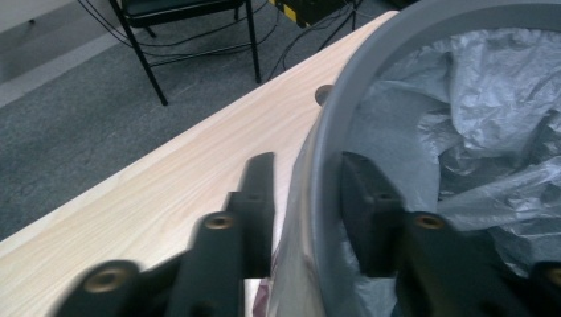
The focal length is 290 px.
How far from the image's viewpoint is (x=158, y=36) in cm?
142.6

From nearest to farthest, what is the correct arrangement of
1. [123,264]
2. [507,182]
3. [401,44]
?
1. [123,264]
2. [401,44]
3. [507,182]

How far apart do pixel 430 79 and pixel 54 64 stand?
1692 mm

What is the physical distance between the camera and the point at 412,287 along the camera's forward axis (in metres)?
0.064

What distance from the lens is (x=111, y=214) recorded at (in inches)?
15.26

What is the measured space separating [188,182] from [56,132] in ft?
3.714

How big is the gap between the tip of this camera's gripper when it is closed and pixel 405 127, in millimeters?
103

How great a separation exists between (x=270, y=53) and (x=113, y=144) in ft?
2.676

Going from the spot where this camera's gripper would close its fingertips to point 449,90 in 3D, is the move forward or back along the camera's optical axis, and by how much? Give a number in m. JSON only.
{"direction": "forward", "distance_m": 0.068}

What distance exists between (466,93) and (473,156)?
0.157 ft

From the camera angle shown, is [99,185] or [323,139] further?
[99,185]

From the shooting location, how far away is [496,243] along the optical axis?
0.651 ft

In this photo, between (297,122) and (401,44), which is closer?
(401,44)

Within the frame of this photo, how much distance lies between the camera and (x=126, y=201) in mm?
396

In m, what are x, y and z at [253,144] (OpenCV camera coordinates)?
(-0.042, -0.021, 0.436)

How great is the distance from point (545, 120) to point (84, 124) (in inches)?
56.66

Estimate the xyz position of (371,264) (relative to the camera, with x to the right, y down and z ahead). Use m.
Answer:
(0.025, 0.029, 0.079)

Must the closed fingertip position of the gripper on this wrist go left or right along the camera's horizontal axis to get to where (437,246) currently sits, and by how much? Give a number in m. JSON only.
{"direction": "right", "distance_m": 0.025}

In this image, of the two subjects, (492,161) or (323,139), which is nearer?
(323,139)

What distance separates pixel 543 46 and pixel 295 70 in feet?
1.192

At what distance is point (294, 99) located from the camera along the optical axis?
473mm

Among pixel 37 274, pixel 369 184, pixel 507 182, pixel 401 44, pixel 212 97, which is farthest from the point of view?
pixel 212 97

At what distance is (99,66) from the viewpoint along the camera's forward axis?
134.1 cm

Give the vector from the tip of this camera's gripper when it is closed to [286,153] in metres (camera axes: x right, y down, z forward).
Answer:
(-0.001, -0.014, 0.317)

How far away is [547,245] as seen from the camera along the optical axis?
18.1 cm

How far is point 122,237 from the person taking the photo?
1.233 feet

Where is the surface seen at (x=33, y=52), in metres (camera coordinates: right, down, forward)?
(-1.189, -0.513, 1.372)
